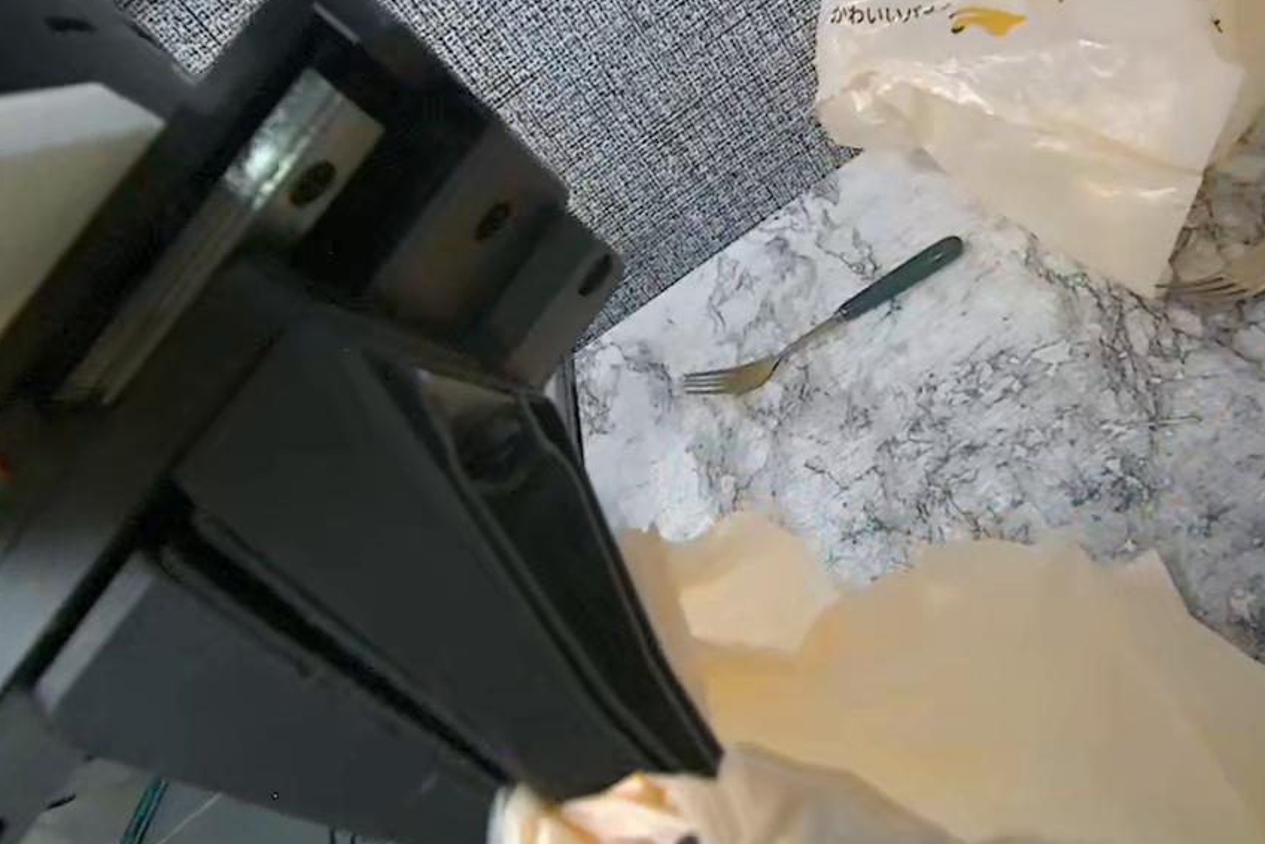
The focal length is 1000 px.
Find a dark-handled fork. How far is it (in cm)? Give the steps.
Position in the image: (937, 257)
Edges: (699, 394), (962, 253)
Size in the image = √((962 − 699)² + (394 − 253)²) = 298 px
Real size ≈ 19.2 cm
Distance = focal length × real size ÷ size in the image = 1000 × 19.2 ÷ 298 = 64.4 cm
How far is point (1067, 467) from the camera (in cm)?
47.3
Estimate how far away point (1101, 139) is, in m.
0.479
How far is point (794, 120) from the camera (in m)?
0.824
